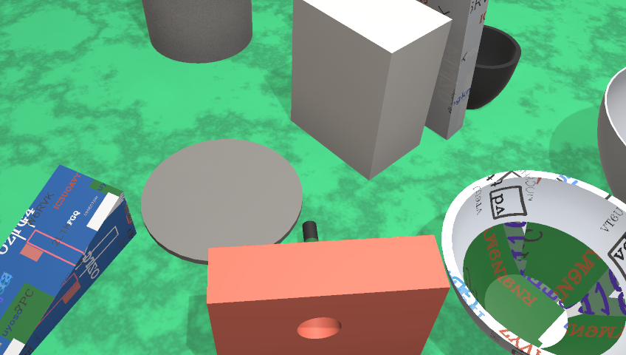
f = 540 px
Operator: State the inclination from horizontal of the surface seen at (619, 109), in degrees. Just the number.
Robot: 63
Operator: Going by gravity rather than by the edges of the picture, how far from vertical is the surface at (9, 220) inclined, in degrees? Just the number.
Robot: 90
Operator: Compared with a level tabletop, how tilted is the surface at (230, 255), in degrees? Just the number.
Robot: 0
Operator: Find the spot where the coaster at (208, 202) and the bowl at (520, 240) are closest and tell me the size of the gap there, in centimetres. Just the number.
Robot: 9.1
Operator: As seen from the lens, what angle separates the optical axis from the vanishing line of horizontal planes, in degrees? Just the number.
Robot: 47
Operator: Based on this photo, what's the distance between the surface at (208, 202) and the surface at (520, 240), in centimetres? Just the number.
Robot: 17.9
